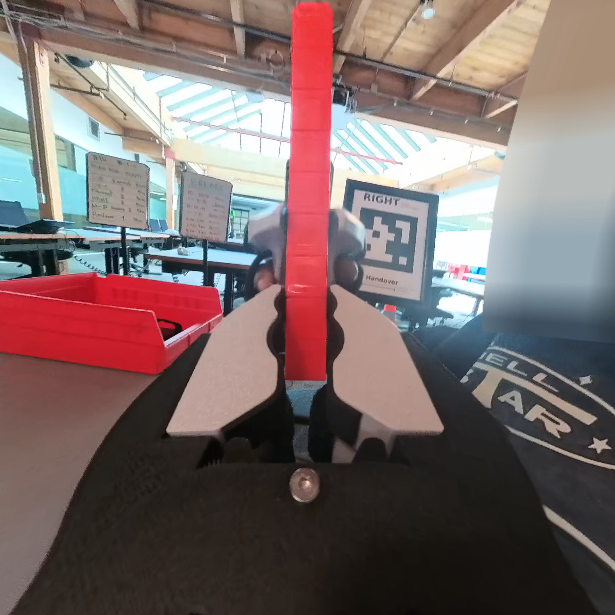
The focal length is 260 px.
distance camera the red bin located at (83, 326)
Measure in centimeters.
About 36.5 cm.
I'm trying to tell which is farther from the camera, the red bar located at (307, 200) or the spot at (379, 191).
The spot at (379, 191).
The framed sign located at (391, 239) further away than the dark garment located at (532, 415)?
Yes.
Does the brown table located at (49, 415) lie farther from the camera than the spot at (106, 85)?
No.
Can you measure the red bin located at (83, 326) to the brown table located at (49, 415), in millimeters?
About 127 mm.
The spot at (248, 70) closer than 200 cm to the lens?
No.
